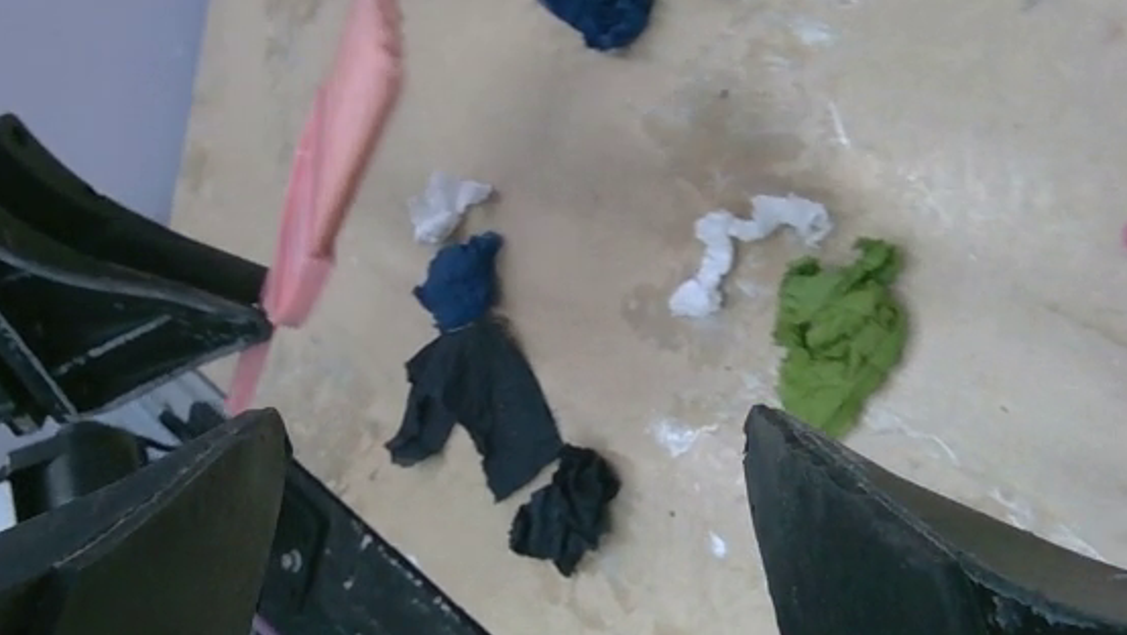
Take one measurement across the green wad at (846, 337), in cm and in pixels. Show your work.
Real span ≈ 4.5 cm
Endpoints: (774, 337), (906, 337)
Span in pixels = 906 - 774 = 132 px
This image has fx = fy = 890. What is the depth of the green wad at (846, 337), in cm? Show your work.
Depth = focal length × real span / span in pixels = 890 × 4.5 / 132 = 30.3 cm
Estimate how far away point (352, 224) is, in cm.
55.5
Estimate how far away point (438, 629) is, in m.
0.474
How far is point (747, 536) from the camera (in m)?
0.346
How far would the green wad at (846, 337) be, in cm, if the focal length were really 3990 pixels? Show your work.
Depth = focal length × real span / span in pixels = 3990 × 4.5 / 132 = 136.0 cm
